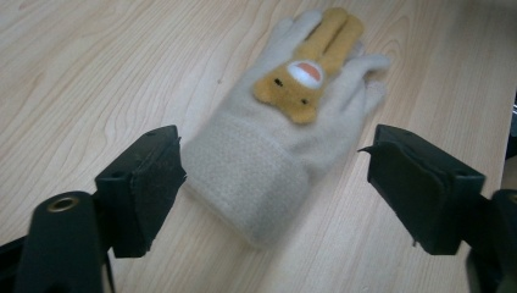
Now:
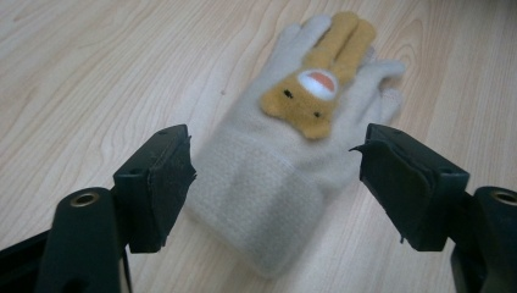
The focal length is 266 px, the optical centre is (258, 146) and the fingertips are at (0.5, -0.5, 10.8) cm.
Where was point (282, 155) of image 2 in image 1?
[272, 138]
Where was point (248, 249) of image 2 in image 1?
[239, 220]
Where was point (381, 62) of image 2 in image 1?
[368, 56]
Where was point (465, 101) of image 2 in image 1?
[444, 95]
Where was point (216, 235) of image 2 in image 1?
[211, 208]
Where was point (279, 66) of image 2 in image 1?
[272, 57]
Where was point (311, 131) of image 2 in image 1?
[298, 117]
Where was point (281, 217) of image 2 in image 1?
[269, 193]
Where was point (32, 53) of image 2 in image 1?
[38, 40]
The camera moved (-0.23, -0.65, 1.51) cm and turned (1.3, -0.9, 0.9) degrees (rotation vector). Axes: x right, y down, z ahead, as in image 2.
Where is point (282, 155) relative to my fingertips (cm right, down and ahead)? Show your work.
Match in image 1: (272, 138)
Lens distortion: small, but the parallax is too slight for a reliable depth
Depth by eye: about 14.3 cm
Right of the camera = (x - centre x) * depth / focal length = (282 - 258) * 14.3 / 266 = 1.3 cm
Down from the camera = (y - centre y) * depth / focal length = (155 - 146) * 14.3 / 266 = 0.5 cm
Offset = (right, down, depth) - fingertips = (1.3, 0.5, 14.3) - (0.5, -0.5, 10.8) = (0.8, 1.0, 3.5) cm
Between the fingers? no
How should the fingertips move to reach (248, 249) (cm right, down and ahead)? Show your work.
Match in image 1: (239, 220)
Lens distortion: small
With the camera's turn undone = (239, 220) rotated by (-1.3, 0.9, -0.9) degrees = (244, 227)
Parallax in y = 227 - 249 = -22 px
Pixels from centre = 227 - 146 = 81 px
Depth = (focal length * move down - pixels from centre * move ahead) / parallax = (266 * (-0.65) - 81 * 1.51) / (-22) = (-172.9 - 122.31) / (-22) = -295.21 / (-22) = 13.4 cm
Right of the camera = (x - centre x) * depth / focal length = (248 - 258) * 13.4 / 266 = -0.5 cm
Down from the camera = (y - centre y) * depth / focal length = (249 - 146) * 13.4 / 266 = 5.2 cm
Offset = (right, down, depth) - fingertips = (-0.5, 5.2, 13.4) - (0.5, -0.5, 10.8) = (-1.0, 5.7, 2.6) cm
Between the fingers? no
